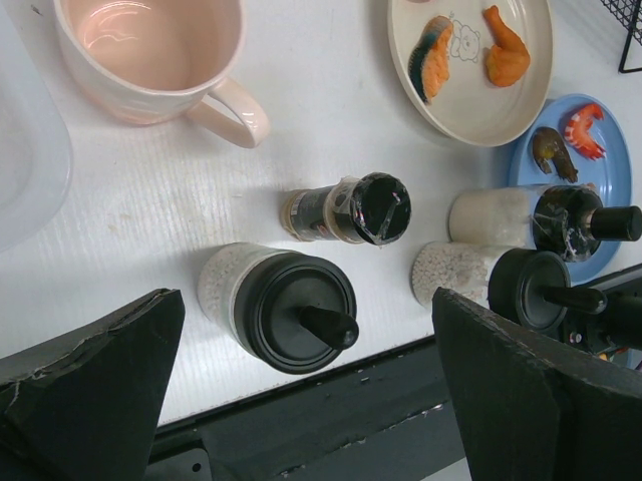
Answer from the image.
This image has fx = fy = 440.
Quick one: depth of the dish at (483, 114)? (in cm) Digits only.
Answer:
41.7
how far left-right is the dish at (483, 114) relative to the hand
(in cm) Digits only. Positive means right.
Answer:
16.6
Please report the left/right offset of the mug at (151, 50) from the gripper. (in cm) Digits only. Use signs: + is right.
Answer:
-10.2
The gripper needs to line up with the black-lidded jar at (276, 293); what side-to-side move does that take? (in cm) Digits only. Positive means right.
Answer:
-1.5
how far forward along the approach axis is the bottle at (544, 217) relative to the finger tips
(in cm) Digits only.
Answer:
14.5
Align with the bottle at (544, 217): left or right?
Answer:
right
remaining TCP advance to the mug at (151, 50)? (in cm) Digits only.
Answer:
19.2
